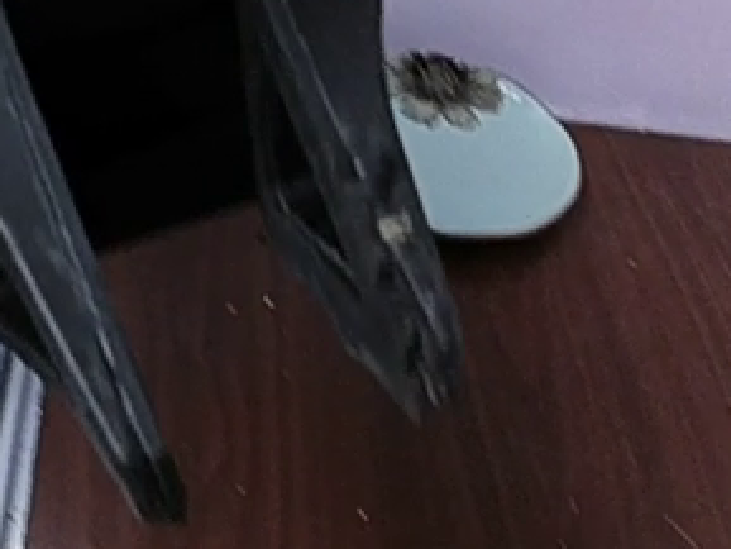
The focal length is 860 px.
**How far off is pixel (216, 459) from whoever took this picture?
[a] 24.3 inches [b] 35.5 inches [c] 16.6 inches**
c

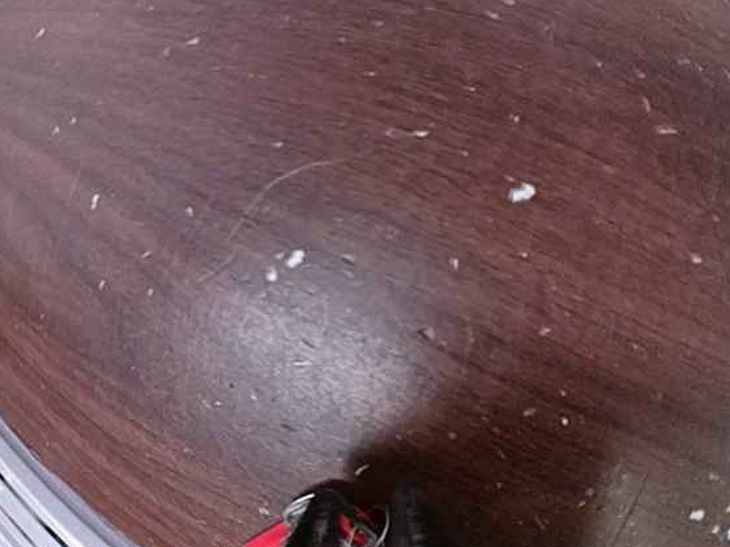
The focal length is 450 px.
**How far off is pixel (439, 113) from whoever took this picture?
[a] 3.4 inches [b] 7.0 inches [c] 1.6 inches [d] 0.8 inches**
a

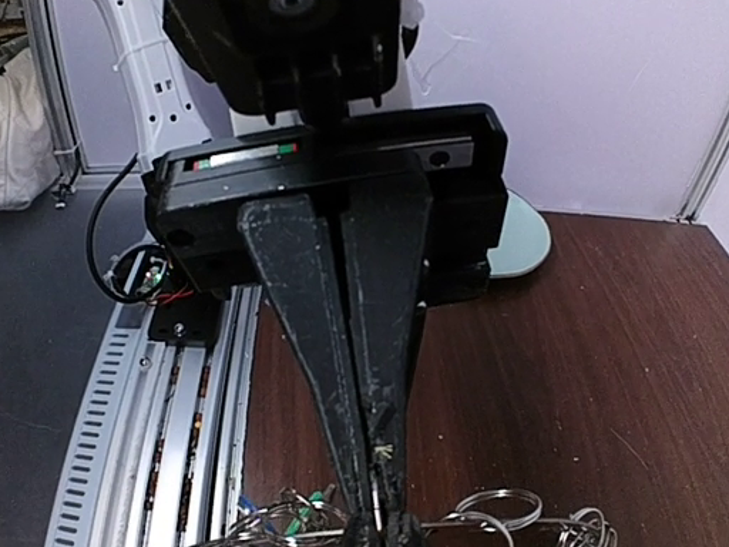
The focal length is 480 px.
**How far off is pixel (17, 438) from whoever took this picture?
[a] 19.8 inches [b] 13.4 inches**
b

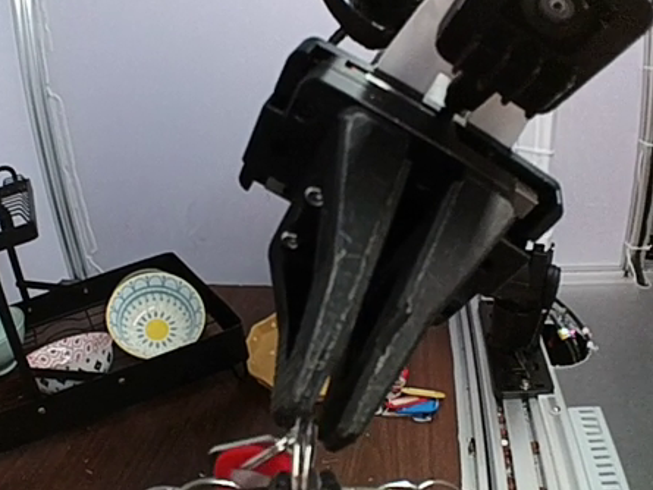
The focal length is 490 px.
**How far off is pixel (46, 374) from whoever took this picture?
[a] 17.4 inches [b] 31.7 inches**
a

